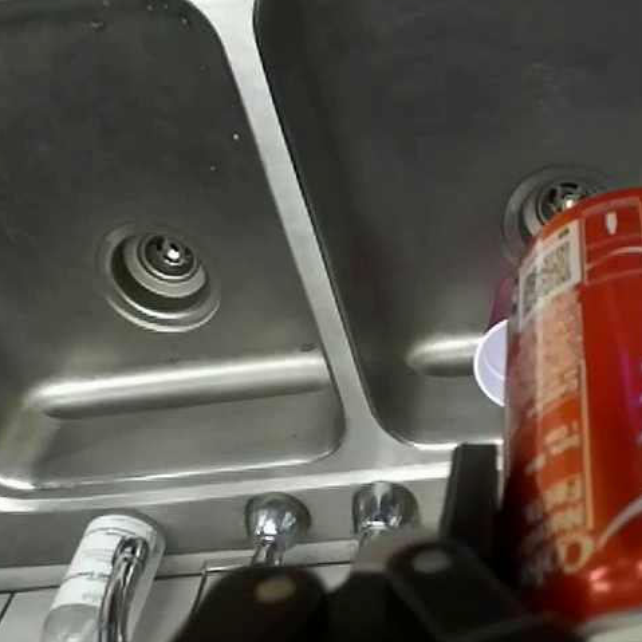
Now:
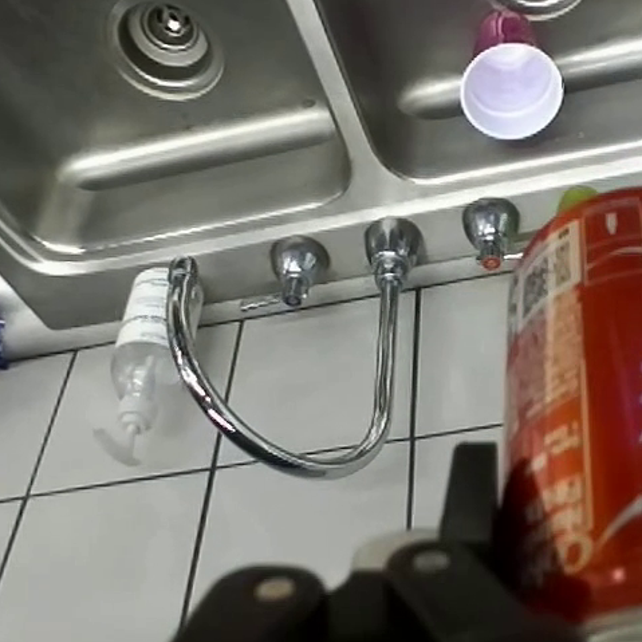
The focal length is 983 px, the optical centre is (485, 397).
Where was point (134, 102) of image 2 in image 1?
[119, 330]
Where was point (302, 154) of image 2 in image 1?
[293, 401]
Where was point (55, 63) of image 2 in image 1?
[37, 286]
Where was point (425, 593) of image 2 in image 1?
on the gripper
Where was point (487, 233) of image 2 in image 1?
hidden
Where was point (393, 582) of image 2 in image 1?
on the gripper
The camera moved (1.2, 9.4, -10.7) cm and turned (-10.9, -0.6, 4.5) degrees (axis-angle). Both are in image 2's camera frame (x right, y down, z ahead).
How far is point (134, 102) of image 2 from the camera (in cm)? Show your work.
Match in image 1: (119, 330)
Lens distortion: small
Without the rotation = (119, 330) rotated by (10.9, 0.6, -4.5) degrees = (109, 168)
Disparity in y = 168 - 102 = 66 px
Pixels from centre = 168 - 397 = -229 px
Depth = (focal length * move down - pixels from centre * move ahead) / disparity = (983 * 9.4 - (-229) * (-10.7)) / 66 = (9240.2 - 2450.3) / 66 = 6789.9 / 66 = 102.9 cm
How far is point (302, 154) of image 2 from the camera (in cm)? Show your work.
Match in image 1: (293, 401)
Lens distortion: small
Without the rotation = (293, 401) rotated by (10.9, 0.6, -4.5) degrees = (294, 227)
Disparity in y = 227 - 154 = 73 px
Pixels from centre = 227 - 397 = -170 px
Depth = (focal length * move down - pixels from centre * move ahead) / disparity = (983 * 9.4 - (-170) * (-10.7)) / 73 = (9240.2 - 1819) / 73 = 7421.2 / 73 = 101.7 cm
